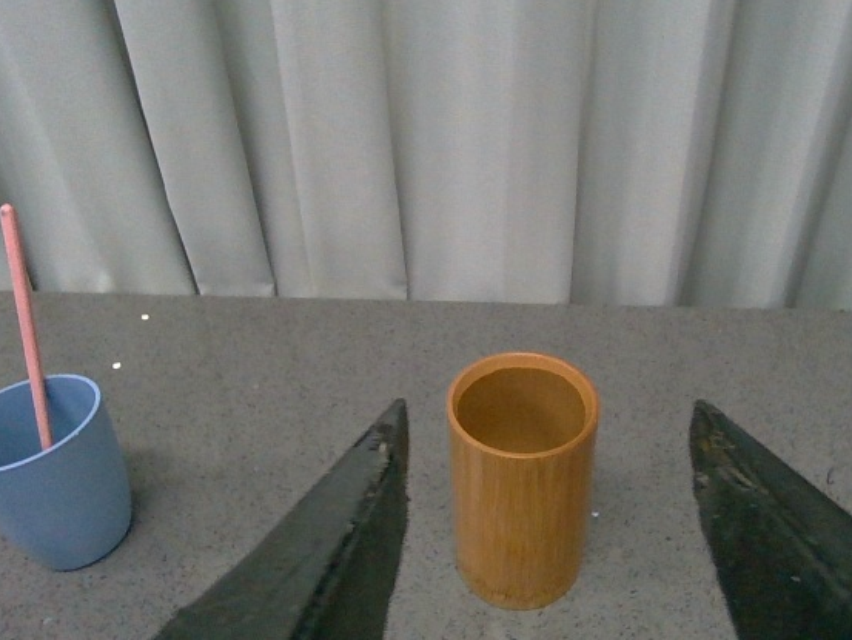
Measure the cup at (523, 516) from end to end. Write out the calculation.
Actual span ≈ 14.7 cm
Endpoints: (523, 353), (523, 608)
Span in the image = 608 − 353 = 255 px
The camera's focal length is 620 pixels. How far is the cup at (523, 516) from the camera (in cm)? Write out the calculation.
Depth = focal length × actual span / span in the image = 620 × 14.7 / 255 = 35.7 cm
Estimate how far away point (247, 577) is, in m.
0.063
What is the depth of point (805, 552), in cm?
7.0
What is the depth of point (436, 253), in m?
0.636
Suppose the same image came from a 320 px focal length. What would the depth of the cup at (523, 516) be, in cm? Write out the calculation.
Depth = focal length × actual span / span in the image = 320 × 14.7 / 255 = 18.4 cm
